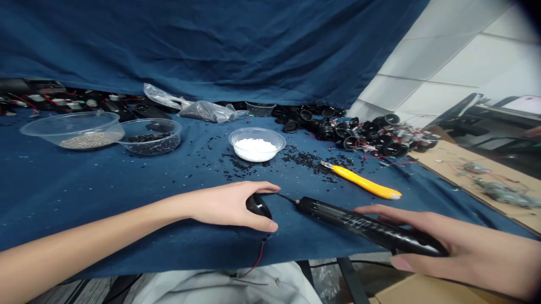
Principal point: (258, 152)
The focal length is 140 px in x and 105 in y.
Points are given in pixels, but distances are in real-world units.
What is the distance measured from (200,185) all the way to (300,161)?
25.1 centimetres

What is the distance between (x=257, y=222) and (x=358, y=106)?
2.623 ft

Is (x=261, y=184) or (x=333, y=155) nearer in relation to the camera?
(x=261, y=184)

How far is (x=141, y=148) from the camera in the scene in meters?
0.305

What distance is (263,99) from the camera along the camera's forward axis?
0.588m

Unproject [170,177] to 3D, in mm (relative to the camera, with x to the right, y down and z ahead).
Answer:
(-177, 67, 273)

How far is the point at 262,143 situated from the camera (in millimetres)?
367

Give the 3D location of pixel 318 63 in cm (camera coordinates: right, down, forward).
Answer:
(22.0, -43.5, 49.4)

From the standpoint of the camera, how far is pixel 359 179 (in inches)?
12.13

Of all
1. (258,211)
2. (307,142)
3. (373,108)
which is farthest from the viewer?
(373,108)

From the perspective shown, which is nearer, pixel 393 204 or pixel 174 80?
pixel 393 204

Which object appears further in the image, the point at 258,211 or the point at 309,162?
the point at 309,162

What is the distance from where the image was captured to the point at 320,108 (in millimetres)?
683

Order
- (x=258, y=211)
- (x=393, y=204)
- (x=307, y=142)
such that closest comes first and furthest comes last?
(x=258, y=211) < (x=393, y=204) < (x=307, y=142)

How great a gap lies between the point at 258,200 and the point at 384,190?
0.918 feet

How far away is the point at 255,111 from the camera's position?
61.0cm

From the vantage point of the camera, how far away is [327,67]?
0.509 m

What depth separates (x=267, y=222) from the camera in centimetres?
16.3

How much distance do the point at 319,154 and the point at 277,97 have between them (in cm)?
39.5

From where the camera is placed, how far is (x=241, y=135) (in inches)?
15.91

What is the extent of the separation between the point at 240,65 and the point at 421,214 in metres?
0.651

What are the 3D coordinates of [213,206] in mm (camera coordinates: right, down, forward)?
(-51, 83, 155)

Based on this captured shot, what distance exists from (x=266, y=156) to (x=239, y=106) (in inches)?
16.12
